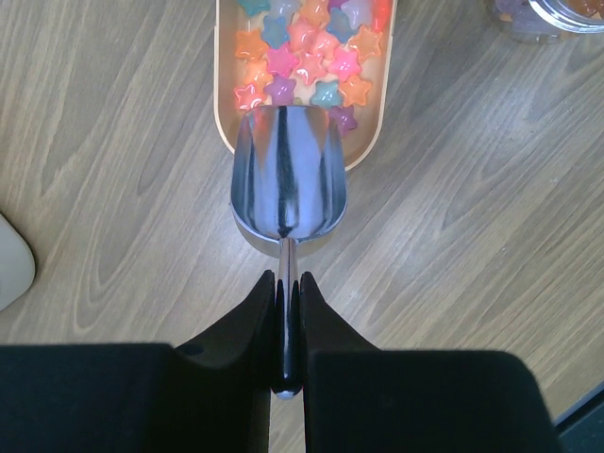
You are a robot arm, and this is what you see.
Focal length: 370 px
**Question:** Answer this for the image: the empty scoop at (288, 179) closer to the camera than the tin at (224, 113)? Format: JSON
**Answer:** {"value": true}

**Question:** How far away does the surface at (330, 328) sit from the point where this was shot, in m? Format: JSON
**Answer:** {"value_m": 0.09}

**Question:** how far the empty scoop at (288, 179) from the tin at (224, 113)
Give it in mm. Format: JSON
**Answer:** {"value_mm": 117}

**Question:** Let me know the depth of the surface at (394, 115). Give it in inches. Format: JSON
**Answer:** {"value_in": 10}

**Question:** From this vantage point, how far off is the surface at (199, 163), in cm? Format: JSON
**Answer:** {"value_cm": 28}

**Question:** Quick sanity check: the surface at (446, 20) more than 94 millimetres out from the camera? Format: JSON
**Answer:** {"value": true}

